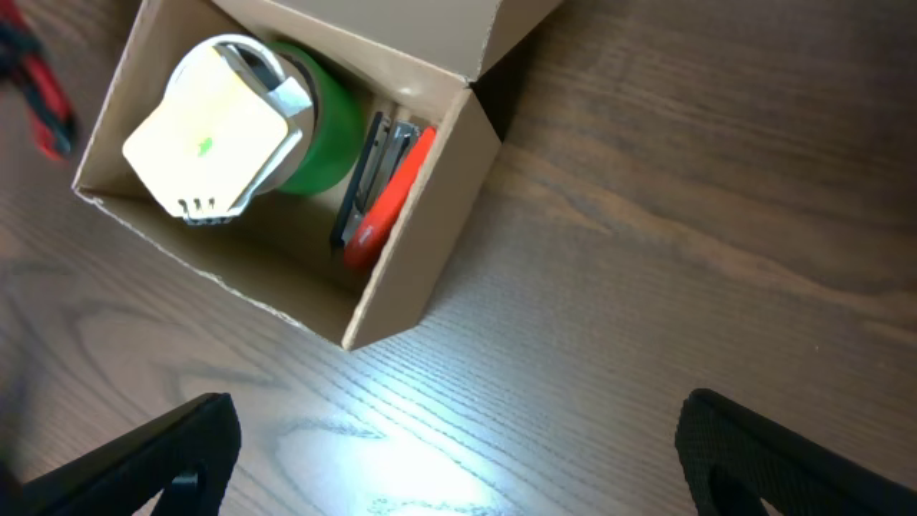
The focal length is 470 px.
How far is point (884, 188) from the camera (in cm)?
24.9
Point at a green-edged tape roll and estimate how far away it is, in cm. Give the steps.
Position in the image: (335, 145)
Endpoints: (314, 60), (324, 189)
Size in the image = √((324 − 314)² + (189 − 60)²) = 129 px
Actual size ≈ 8.0 cm
Distance from the camera = focal length × actual size / size in the image = 470 × 8.0 / 129 = 29.1 cm
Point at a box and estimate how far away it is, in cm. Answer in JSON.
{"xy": [409, 49], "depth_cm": 20.8}
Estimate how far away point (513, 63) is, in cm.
29.9
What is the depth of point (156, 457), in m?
0.072
